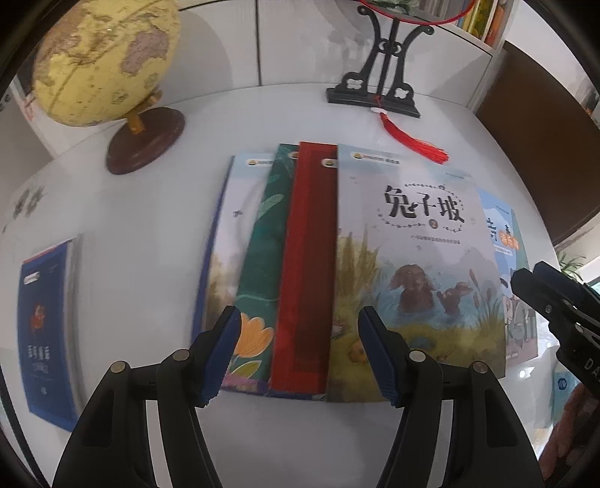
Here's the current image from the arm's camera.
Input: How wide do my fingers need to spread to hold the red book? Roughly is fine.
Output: 4 centimeters
